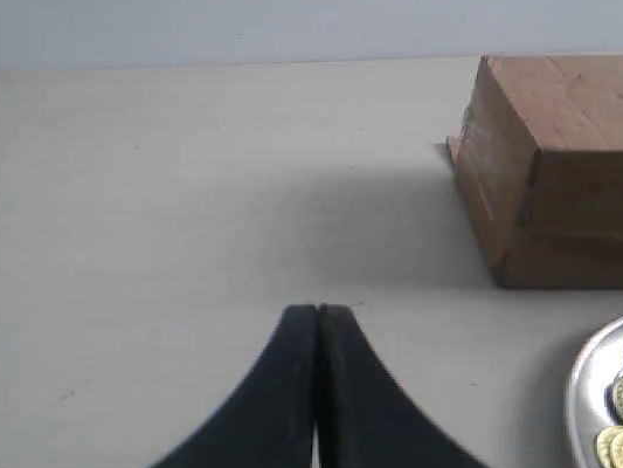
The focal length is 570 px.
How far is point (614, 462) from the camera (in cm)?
26.9
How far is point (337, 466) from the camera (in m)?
0.07
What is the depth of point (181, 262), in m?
0.40
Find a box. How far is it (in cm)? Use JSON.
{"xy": [582, 173], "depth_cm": 31.5}
